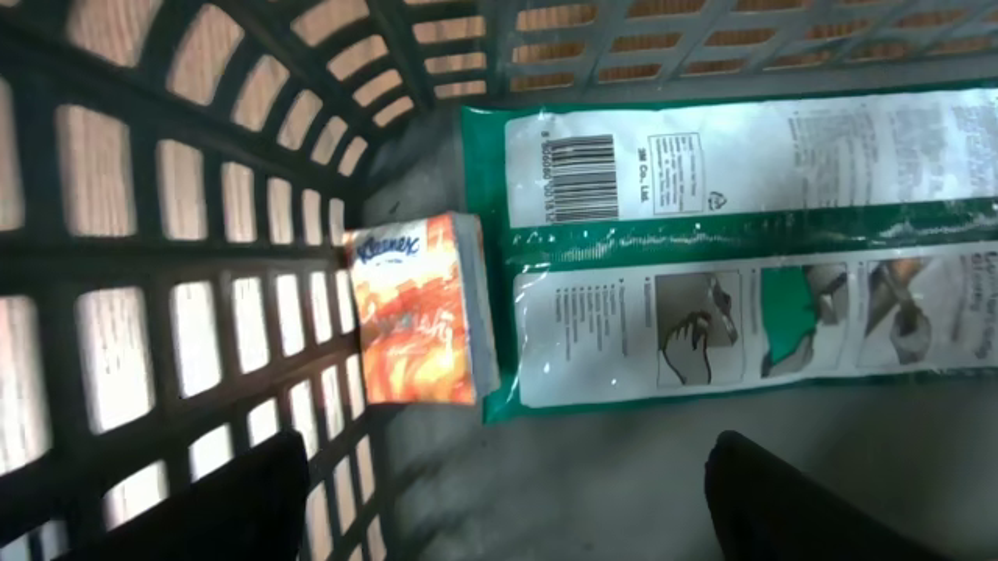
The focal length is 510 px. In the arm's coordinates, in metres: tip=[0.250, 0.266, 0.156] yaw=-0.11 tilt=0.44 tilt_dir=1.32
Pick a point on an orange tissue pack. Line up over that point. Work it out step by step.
Orange tissue pack: at (418, 309)
Going straight down, the gripper lands at: (482, 361)
Error right in the picture ~ -0.024 m
Error up in the picture ~ 0.020 m
Picture right, in the arm's axes = (cos(yaw), sin(yaw)) = (cos(-0.11), sin(-0.11)) = (0.994, -0.110)
Picture up, in the arm's axes = (-sin(yaw), cos(yaw)) = (0.110, 0.994)
Move = error right * picture right + error up * picture up = -0.024 * (0.994, -0.110) + 0.020 * (0.110, 0.994) = (-0.022, 0.023) m
New position = tip + move = (0.250, 0.266) + (-0.022, 0.023) = (0.228, 0.289) m
Distance to move = sqrt((-0.022)**2 + 0.023**2) = 0.032 m
Lined up to begin with (within 0.02 m)? 0.032 >= 0.02, so no
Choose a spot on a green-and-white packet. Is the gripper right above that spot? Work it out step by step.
Green-and-white packet: at (749, 251)
Going straight down, the gripper lands at: (482, 361)
Error right in the picture ~ 0.120 m
Error up in the picture ~ 0.045 m
Picture right, in the arm's axes = (cos(yaw), sin(yaw)) = (cos(-0.11), sin(-0.11)) = (0.994, -0.110)
Picture up, in the arm's axes = (-sin(yaw), cos(yaw)) = (0.110, 0.994)
Move = error right * picture right + error up * picture up = 0.120 * (0.994, -0.110) + 0.045 * (0.110, 0.994) = (0.124, 0.032) m
New position = tip + move = (0.250, 0.266) + (0.124, 0.032) = (0.374, 0.298) m
Distance to move = sqrt(0.124**2 + 0.032**2) = 0.128 m
Lined up (within 0.02 m)? 0.128 >= 0.02, so no
